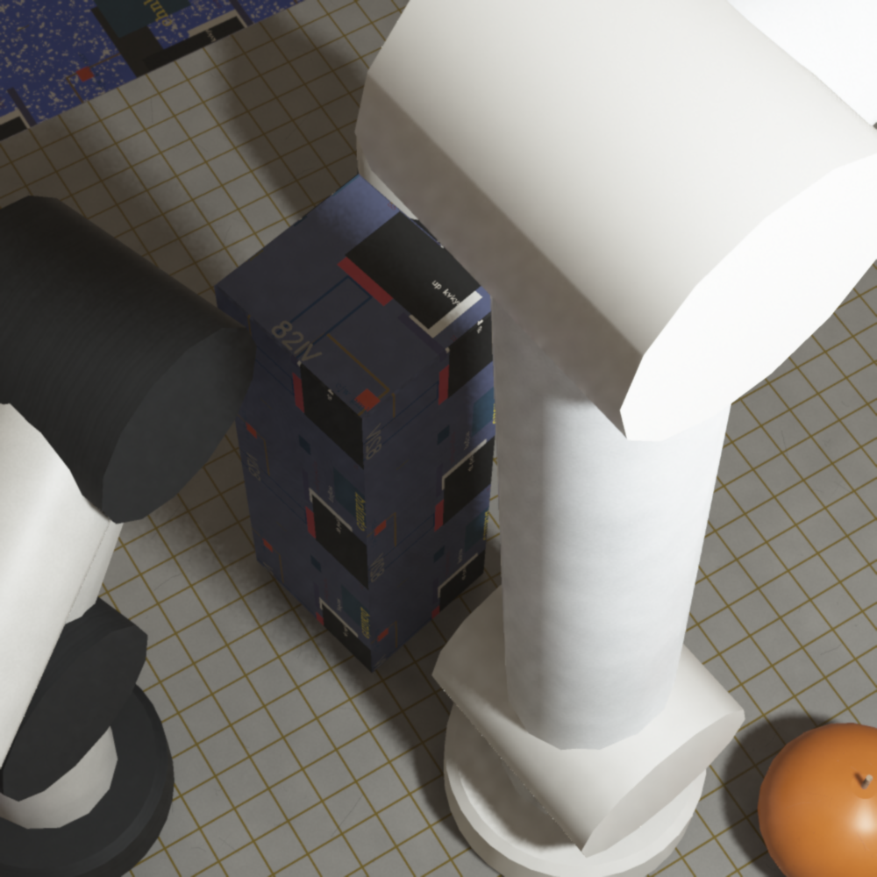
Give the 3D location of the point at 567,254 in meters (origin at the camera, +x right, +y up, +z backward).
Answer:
(0.026, 0.037, -0.401)

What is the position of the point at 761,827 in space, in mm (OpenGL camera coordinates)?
(129, -156, -807)

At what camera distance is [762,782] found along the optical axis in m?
0.814

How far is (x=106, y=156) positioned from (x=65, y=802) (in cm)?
35.3

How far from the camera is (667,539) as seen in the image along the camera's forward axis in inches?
21.88

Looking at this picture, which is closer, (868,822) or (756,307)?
(756,307)

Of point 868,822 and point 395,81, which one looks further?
point 868,822

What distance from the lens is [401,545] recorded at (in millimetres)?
783

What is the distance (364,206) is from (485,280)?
281 mm

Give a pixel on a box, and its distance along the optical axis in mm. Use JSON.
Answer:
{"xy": [366, 418], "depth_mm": 668}

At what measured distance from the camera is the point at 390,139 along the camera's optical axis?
43.0 cm

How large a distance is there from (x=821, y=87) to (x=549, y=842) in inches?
17.88

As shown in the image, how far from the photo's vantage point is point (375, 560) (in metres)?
0.772

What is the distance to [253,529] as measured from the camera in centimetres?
86.3

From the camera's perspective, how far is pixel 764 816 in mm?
802

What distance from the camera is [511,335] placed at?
0.471m

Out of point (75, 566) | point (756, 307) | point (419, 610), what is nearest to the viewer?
point (756, 307)

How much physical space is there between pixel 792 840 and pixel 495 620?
0.503 feet
